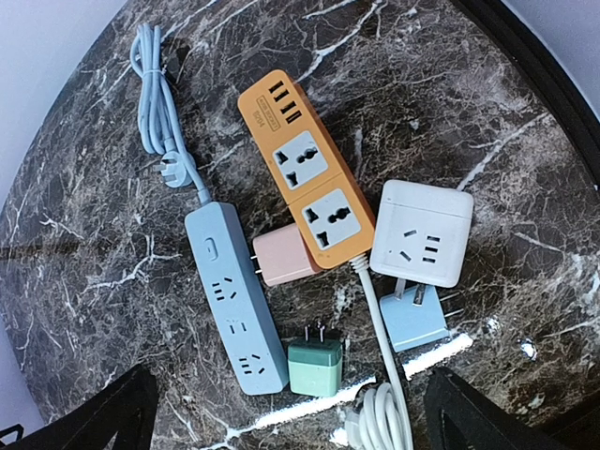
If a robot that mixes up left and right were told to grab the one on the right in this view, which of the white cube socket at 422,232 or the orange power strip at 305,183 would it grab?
the orange power strip
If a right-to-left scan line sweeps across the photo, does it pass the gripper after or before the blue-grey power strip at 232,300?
before
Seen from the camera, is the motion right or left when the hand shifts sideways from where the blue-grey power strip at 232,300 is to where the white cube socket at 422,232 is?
right
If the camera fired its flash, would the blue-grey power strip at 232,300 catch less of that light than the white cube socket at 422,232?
yes
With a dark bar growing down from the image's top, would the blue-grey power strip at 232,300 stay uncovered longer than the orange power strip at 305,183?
yes
